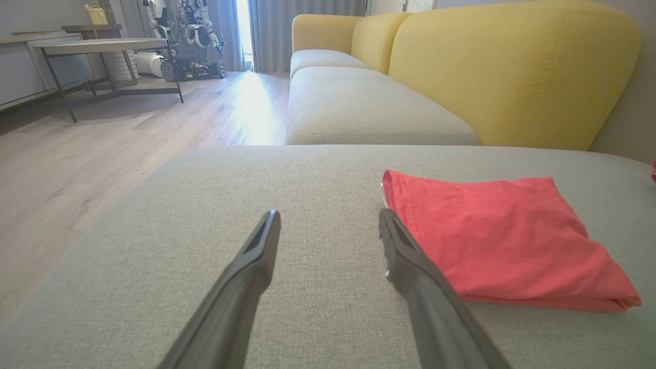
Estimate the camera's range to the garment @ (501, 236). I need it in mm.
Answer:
220 mm
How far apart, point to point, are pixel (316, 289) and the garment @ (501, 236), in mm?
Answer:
172 mm
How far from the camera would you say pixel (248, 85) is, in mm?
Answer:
2716 mm
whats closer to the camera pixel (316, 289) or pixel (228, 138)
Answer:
pixel (316, 289)
